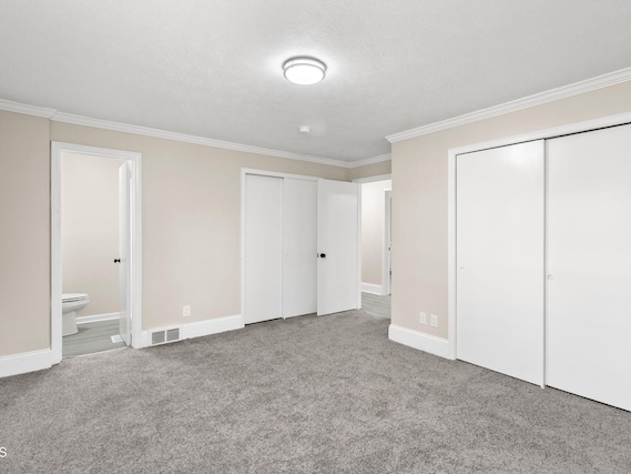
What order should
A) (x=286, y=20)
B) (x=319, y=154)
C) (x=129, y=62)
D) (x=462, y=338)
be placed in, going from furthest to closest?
(x=319, y=154) → (x=462, y=338) → (x=129, y=62) → (x=286, y=20)

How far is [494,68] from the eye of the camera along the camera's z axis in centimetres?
235

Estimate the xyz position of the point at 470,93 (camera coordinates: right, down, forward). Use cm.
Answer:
(128, -118, 280)

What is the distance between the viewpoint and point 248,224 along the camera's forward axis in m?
4.76

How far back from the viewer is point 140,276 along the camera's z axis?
3.86 metres

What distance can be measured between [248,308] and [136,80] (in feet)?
10.0

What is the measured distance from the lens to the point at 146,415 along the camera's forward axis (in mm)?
2428

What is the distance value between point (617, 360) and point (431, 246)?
1718mm

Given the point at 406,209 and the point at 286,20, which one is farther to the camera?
the point at 406,209

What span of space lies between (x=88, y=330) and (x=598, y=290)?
5.60 m

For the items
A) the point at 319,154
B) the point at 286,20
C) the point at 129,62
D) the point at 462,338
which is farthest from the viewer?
the point at 319,154

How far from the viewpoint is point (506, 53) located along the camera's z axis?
2150mm

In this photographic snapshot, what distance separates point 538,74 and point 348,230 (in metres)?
3.42

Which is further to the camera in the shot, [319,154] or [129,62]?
[319,154]

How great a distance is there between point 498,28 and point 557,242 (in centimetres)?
176

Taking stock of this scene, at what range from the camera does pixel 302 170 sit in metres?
5.23

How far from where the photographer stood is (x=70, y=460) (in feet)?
6.46

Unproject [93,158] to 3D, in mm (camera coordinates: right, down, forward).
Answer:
(-3141, -1117, 4981)

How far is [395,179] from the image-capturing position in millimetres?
4034

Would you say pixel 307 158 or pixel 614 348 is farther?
pixel 307 158

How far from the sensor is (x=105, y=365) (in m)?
3.35

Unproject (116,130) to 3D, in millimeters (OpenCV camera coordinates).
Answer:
(-2111, -1135, 3735)

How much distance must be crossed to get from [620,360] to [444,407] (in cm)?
131
